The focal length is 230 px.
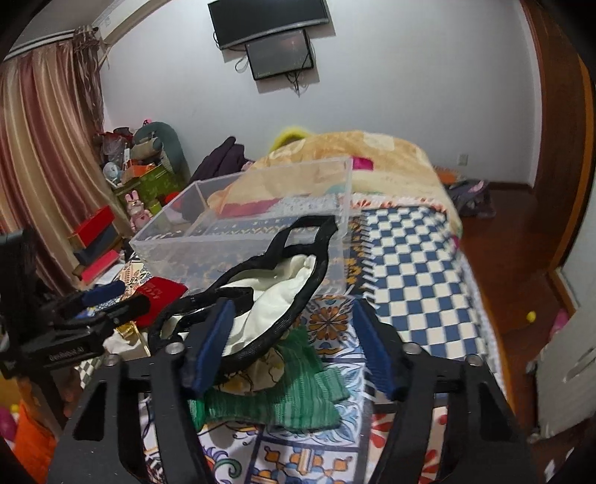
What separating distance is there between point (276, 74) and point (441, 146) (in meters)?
1.232

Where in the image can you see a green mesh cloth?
(283, 398)

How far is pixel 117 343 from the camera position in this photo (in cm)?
16.8

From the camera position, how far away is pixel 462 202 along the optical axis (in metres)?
1.096

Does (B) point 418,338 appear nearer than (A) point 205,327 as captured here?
No

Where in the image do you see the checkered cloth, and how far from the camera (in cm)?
(417, 276), 19.5 cm

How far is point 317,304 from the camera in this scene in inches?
8.02

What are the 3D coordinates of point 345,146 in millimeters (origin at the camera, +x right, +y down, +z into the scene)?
(187, -349, 731)

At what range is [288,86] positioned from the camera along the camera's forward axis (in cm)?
124.1

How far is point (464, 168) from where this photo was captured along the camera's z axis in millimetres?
1333

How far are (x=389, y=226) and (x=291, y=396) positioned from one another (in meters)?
0.219

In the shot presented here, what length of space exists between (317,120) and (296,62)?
1.432 feet

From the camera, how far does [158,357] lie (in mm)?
64

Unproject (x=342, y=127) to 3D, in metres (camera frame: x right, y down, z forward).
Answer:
(0.341, -0.804, 1.372)

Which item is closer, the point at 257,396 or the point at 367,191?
the point at 257,396

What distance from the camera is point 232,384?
110 mm

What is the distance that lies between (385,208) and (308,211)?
109mm

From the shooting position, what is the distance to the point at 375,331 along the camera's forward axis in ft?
0.275
